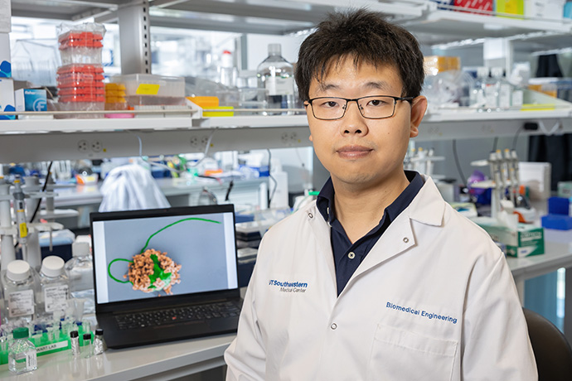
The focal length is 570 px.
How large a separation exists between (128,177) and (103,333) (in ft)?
9.03

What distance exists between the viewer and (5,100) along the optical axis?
1.39 metres

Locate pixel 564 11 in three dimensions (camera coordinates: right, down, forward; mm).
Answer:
(1411, -908, 2861)

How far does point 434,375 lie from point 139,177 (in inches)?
135

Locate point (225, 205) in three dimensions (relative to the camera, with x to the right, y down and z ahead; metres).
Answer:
(-0.18, 0.05, 1.71)

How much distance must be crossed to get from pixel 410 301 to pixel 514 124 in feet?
7.34

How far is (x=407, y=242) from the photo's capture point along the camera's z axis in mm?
1034

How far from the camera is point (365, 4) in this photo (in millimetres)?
1881

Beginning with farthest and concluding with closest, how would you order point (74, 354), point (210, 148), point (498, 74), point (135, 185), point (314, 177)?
point (135, 185) > point (314, 177) > point (498, 74) > point (210, 148) > point (74, 354)

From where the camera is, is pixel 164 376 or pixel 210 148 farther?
pixel 210 148

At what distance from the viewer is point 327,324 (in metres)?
1.05

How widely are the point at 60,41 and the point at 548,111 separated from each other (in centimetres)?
212

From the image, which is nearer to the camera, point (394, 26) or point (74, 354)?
point (394, 26)

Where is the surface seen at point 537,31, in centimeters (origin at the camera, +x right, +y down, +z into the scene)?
(125, -79, 282)

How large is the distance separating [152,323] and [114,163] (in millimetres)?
3561

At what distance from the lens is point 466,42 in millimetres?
3088

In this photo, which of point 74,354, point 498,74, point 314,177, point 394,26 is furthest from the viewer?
point 314,177

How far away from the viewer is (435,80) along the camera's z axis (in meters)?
2.40

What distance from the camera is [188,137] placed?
1916mm

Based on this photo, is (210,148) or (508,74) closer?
(210,148)

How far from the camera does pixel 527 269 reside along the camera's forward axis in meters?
2.13

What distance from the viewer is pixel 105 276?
1577 mm

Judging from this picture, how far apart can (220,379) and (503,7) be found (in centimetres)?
195
